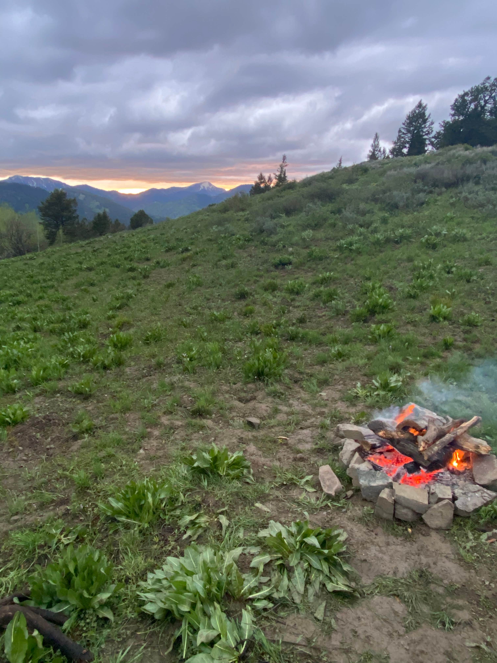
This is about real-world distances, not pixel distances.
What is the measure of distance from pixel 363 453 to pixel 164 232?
81.9ft

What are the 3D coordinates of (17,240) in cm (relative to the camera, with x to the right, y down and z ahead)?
(-2986, -1178, 4662)

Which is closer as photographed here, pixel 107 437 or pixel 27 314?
pixel 107 437

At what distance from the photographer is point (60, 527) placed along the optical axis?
3.75m

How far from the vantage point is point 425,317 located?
8578 mm

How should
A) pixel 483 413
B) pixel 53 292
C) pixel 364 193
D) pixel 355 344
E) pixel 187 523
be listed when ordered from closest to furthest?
pixel 187 523, pixel 483 413, pixel 355 344, pixel 53 292, pixel 364 193

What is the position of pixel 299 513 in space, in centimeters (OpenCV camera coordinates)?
(56, 198, 393)

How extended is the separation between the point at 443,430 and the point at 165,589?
3532mm

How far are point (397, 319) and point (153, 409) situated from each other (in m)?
6.07

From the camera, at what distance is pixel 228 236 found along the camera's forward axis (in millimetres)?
20203

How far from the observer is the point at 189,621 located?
2.75m

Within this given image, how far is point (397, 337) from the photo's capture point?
25.6 ft

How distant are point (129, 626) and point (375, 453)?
3198 millimetres

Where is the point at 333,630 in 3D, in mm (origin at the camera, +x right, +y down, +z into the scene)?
(662, 2321, 2797)

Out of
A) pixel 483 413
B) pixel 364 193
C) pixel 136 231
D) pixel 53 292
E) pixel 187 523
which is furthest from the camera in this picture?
pixel 136 231

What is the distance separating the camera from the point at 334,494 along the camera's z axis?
412 centimetres

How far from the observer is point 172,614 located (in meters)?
2.88

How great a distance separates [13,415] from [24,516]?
2227 mm

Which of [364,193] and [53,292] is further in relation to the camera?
[364,193]

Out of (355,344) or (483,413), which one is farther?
(355,344)

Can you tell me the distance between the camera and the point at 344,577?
3186 mm

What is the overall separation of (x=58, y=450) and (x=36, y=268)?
56.8 ft

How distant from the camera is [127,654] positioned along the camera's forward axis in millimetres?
2674
